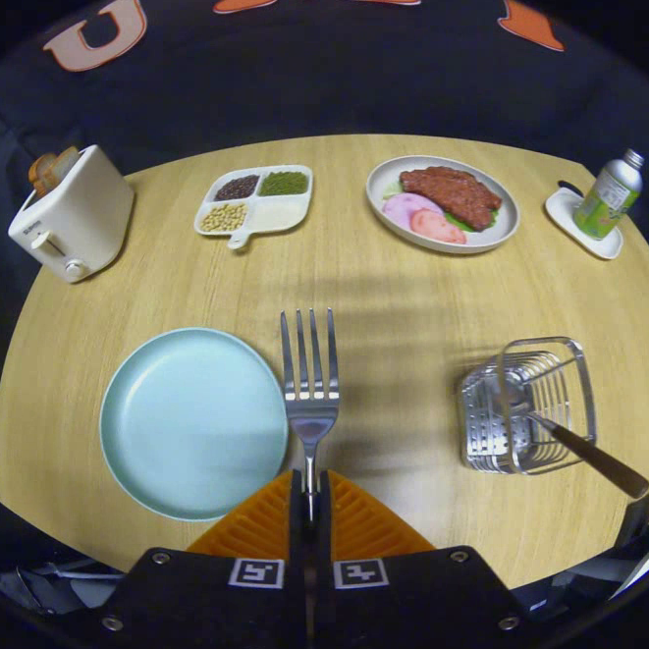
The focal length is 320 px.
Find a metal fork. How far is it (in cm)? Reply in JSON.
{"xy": [310, 399], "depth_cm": 14.8}
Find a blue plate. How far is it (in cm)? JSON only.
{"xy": [192, 411], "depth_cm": 29.2}
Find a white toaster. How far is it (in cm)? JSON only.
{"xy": [66, 227], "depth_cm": 30.5}
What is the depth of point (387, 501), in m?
0.242
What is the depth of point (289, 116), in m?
0.502
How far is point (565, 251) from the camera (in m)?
0.310
